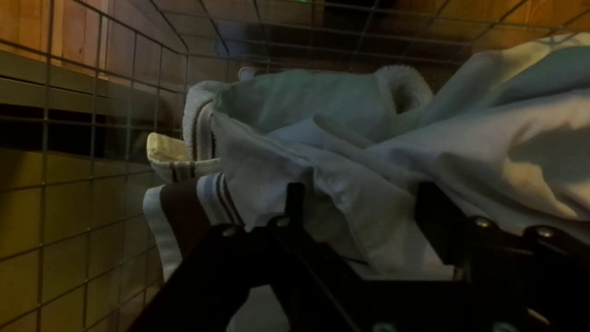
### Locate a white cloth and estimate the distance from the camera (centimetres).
(x=391, y=161), 15.8cm

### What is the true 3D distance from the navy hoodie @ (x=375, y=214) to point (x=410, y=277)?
I can't spot any navy hoodie.

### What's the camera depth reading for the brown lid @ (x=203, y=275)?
The camera can't see the brown lid from here.

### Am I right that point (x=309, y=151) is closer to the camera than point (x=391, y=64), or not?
Yes.

